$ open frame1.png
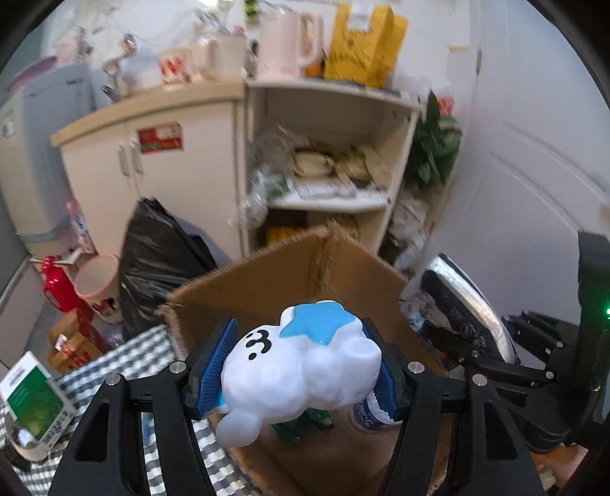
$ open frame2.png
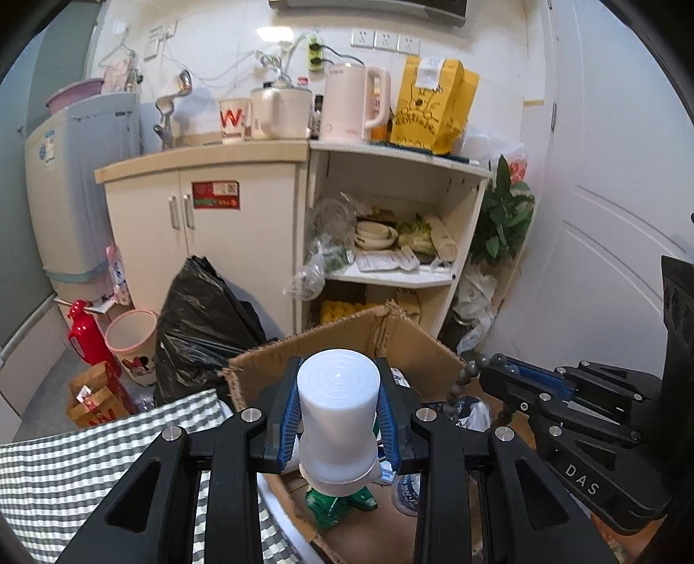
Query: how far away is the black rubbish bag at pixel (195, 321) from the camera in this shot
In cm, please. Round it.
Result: 67 cm
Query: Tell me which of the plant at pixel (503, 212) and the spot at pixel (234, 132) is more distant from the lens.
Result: the plant at pixel (503, 212)
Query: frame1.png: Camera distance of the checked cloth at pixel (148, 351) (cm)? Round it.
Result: 24 cm
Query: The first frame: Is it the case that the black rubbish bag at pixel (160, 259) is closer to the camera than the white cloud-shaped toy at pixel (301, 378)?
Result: no
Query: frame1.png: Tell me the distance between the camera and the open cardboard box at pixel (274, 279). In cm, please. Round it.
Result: 28 cm
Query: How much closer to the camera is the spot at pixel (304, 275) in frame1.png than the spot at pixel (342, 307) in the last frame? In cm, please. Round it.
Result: 75 cm
